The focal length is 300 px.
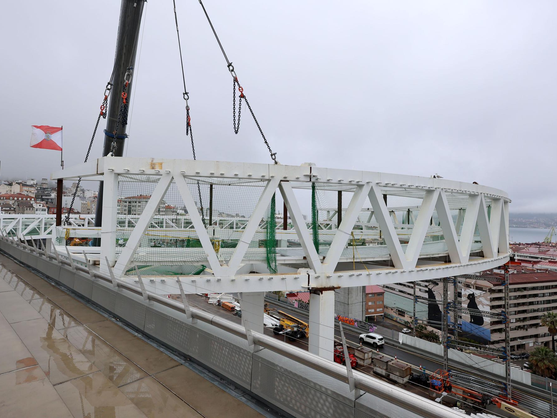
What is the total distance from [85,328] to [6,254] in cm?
1261

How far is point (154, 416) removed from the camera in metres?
2.76

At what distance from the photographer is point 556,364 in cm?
3274

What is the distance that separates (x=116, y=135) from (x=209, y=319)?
1006cm

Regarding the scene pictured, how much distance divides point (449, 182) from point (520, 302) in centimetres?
5678

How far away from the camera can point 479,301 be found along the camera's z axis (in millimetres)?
50955

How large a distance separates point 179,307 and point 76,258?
7.49m

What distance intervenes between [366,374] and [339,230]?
737 cm

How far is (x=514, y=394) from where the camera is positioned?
1841cm

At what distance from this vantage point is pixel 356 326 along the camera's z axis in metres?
31.3

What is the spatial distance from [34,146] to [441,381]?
978 inches

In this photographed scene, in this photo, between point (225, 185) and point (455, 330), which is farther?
point (455, 330)

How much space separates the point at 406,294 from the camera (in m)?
61.3

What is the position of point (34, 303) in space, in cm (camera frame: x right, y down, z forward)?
(-492, 190, 634)

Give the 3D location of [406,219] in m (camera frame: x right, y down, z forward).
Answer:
(9.40, 0.82, 21.96)

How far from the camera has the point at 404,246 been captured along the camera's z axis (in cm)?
1534

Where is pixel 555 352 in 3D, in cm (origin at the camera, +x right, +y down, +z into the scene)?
(4432, 2299, 4688)

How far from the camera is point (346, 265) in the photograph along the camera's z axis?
42.3ft

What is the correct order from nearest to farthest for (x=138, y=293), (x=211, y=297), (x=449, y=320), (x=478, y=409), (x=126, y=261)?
(x=138, y=293), (x=126, y=261), (x=478, y=409), (x=211, y=297), (x=449, y=320)

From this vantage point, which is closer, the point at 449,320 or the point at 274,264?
the point at 274,264

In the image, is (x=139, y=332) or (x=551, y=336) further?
(x=551, y=336)

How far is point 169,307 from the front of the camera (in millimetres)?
4565

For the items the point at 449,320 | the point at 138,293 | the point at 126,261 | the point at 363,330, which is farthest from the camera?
the point at 449,320
